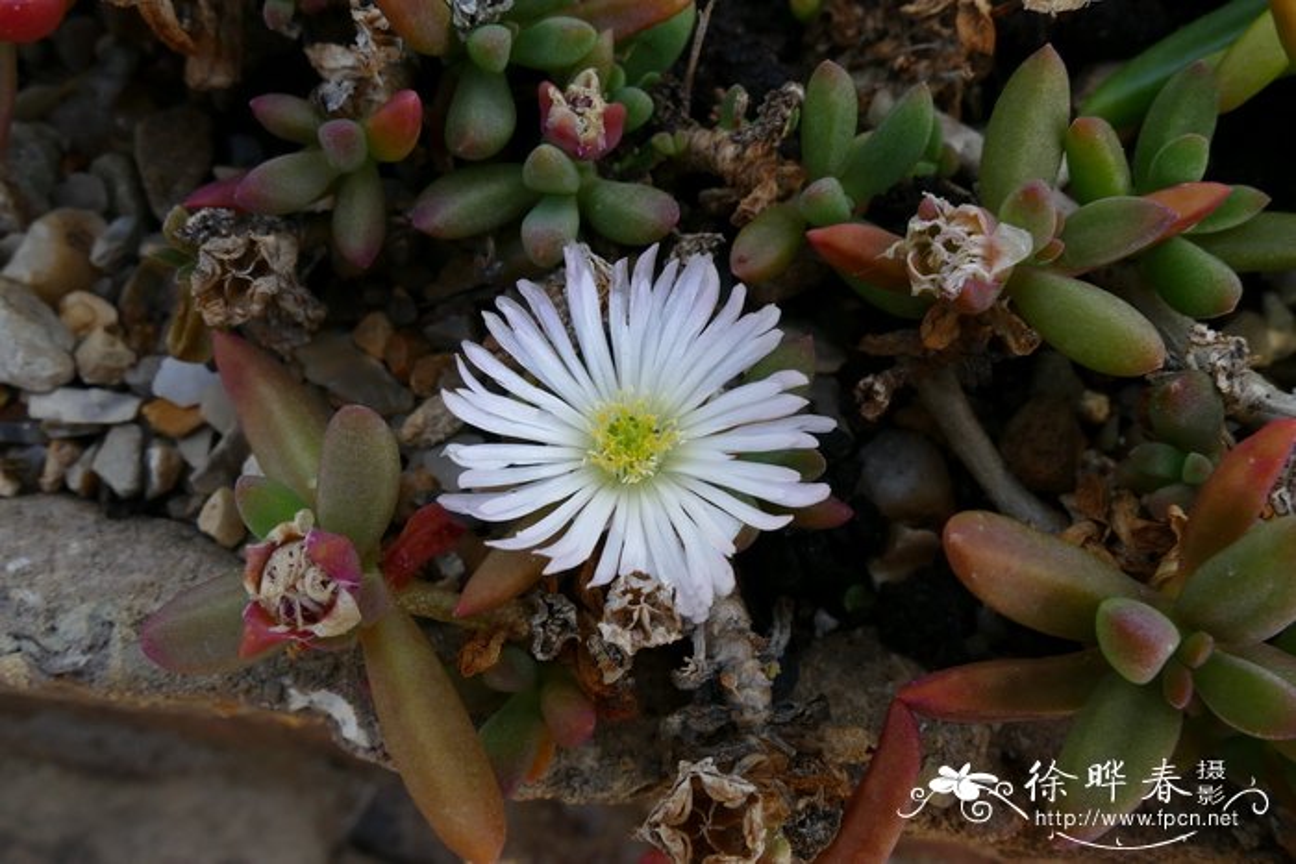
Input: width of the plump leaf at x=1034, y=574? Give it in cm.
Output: ~0.7 cm
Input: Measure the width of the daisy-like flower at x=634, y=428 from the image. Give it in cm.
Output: ~3.1 cm
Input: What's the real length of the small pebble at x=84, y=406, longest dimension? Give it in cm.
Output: ~1.1 cm
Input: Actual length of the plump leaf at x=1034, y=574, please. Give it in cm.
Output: ~1.7 cm
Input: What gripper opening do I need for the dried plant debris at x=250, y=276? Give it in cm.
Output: ~1.1 cm
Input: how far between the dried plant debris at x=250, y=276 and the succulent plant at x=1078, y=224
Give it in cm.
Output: ~7.1 cm
